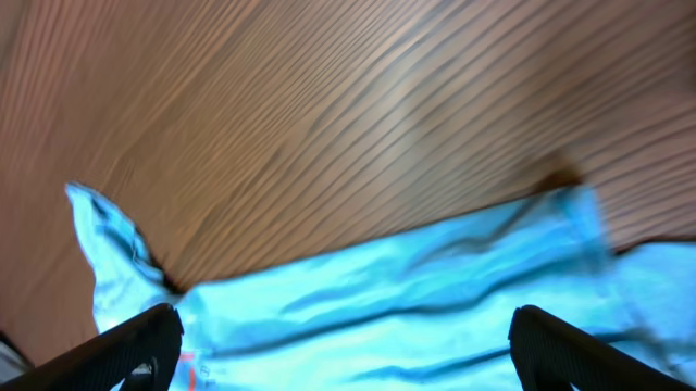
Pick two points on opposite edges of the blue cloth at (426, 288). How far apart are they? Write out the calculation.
True size ≈ 54.9 cm
Edge pixels: (96, 286), (649, 290)
Size in the image = √((649 − 96)² + (290 − 286)²) = 553 px
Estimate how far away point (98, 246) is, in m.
0.404
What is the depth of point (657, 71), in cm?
19.3
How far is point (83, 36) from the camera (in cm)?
31.7
